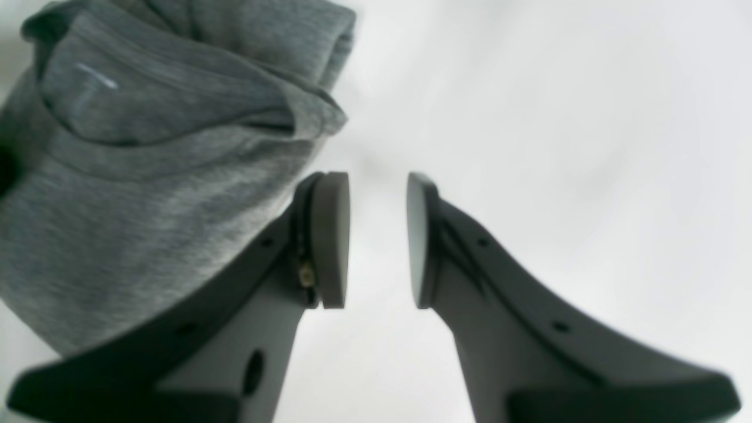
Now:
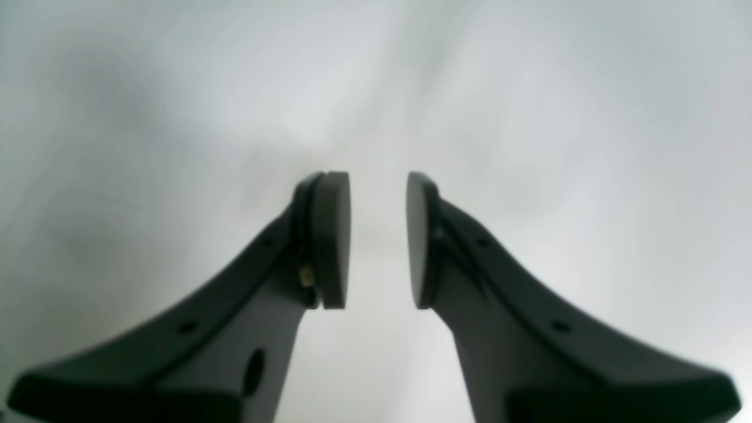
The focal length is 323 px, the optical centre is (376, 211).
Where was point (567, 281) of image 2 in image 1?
out of view
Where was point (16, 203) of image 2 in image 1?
[25, 367]
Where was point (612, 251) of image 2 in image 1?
out of view
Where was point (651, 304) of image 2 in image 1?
out of view
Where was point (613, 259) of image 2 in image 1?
out of view
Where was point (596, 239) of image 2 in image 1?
out of view
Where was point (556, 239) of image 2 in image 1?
out of view
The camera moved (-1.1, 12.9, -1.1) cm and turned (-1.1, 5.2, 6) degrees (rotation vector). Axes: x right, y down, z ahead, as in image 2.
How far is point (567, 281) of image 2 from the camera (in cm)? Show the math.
Match in image 1: out of view, so can't triangulate
Estimated depth ≈ 22.7 cm
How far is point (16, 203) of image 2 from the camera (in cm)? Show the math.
Match in image 1: (25, 367)
Lens distortion: too large to triangulate
Estimated depth ≈ 19.9 cm
